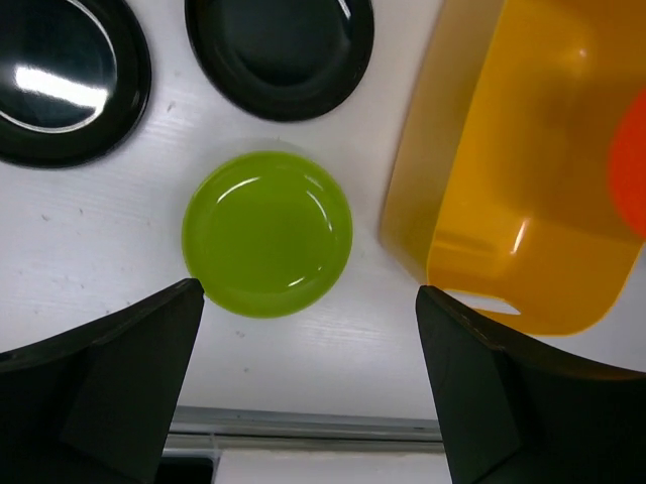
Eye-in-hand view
Less than 20 centimetres from the camera: is that where pixel (51, 110) is? Answer yes or no.
=> No
How far off is pixel (223, 385) from whoever took this picture? (in cm) Reply in plain English.
=> Maybe 39.3 centimetres.
What is the range offset of pixel (32, 168) behind pixel (176, 358)? (in cm) Reply in plain English.
=> Around 17.3 centimetres, I think.
Along the viewing direction, how far away is pixel (185, 211)? (in cm) Reply in plain English.
=> 33.8 centimetres, roughly.
Find the distance between pixel (410, 15) and the camera. (in cm) Reply in plain English.
=> Somewhere near 34.8 centimetres.
